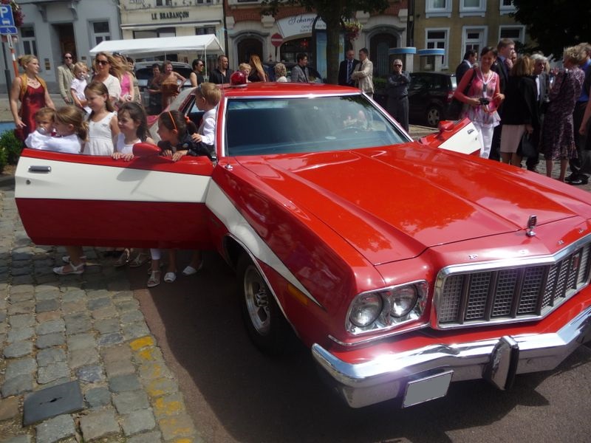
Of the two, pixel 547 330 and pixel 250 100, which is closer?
pixel 547 330

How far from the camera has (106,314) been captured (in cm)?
397

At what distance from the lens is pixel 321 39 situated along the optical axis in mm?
22781

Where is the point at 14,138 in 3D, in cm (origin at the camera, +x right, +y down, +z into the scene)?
(-492, -146, 909)

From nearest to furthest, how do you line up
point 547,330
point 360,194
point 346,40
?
point 547,330
point 360,194
point 346,40

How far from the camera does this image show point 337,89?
181 inches

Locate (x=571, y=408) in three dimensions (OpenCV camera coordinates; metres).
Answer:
(1.50, 1.01, 2.81)

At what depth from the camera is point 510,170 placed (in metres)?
3.68

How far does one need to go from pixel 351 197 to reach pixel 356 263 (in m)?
0.75

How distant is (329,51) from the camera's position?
1317cm

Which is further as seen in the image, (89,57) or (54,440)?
(89,57)

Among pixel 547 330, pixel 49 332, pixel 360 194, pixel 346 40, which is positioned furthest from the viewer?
pixel 346 40

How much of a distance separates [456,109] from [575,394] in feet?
16.2

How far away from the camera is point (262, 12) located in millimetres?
14734

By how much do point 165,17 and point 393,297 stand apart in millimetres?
30656

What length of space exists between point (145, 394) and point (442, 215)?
1.95 metres

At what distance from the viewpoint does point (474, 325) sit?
253 cm

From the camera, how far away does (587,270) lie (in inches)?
116

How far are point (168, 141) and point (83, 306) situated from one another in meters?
1.48

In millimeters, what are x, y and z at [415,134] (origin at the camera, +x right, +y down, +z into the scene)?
(2759, -1995, 11938)

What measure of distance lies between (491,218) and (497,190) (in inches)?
19.8

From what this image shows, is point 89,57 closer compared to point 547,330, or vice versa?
point 547,330

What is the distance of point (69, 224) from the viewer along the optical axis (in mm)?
3959
